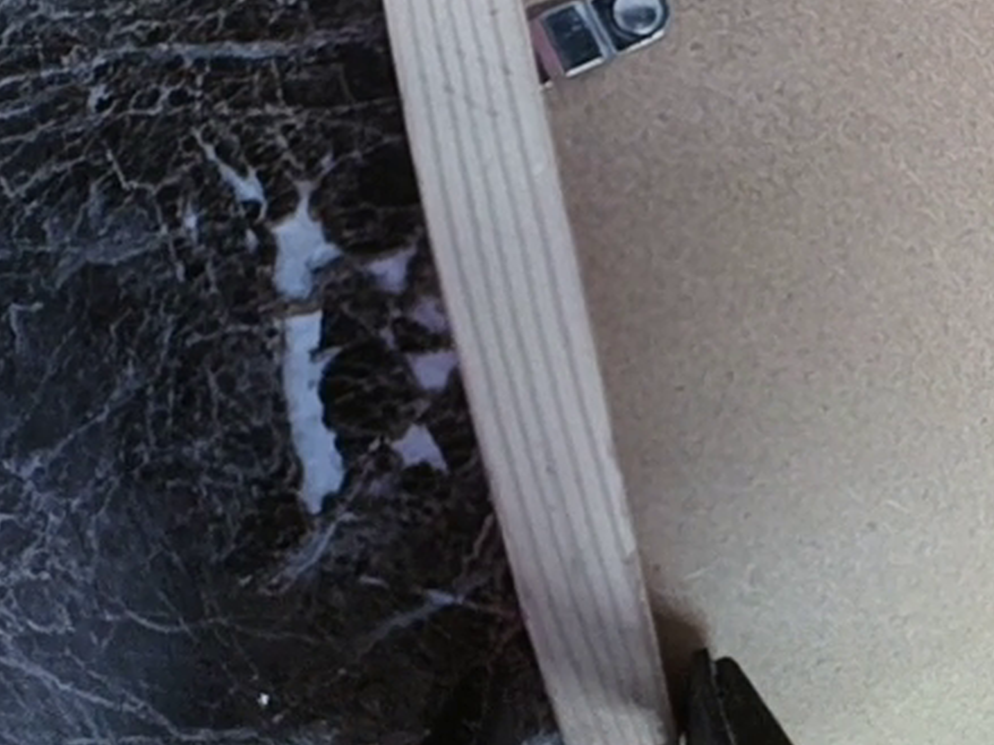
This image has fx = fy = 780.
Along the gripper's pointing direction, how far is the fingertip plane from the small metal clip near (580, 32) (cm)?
3.5 centimeters
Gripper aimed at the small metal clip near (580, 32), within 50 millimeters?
No
